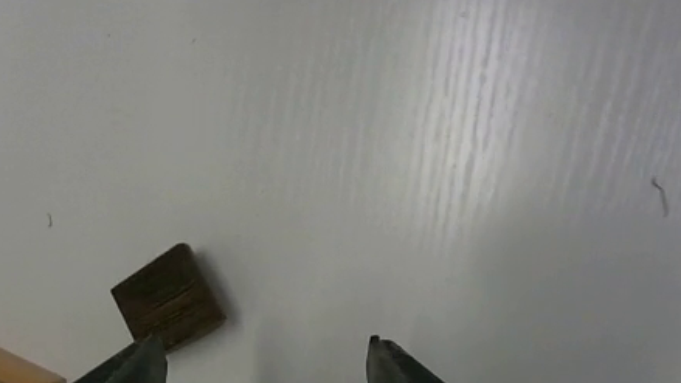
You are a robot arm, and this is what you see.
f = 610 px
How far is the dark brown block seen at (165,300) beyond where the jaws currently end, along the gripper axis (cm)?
approx. 4.6 cm
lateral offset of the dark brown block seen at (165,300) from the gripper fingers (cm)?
left 3.5 cm
